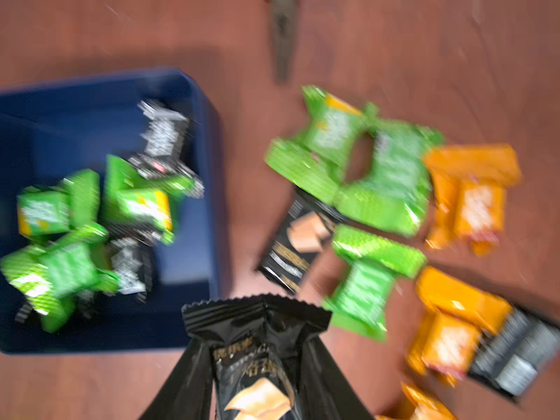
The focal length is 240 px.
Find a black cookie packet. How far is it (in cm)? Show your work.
Position in the image: (307, 226)
Endpoints: (271, 281), (321, 202)
Span in the image = √((321 - 271)² + (281 - 202)²) = 93 px
Physical span ≈ 7.7 cm
Depth = focal length · physical span / span in the image = 240 · 7.7 / 93 = 19.9 cm
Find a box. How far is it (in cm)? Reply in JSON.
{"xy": [36, 133], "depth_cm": 22.7}
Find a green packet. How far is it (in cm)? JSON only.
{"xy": [384, 200], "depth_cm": 19.8}
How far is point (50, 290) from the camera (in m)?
0.20
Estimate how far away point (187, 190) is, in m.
0.21
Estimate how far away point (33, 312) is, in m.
0.21
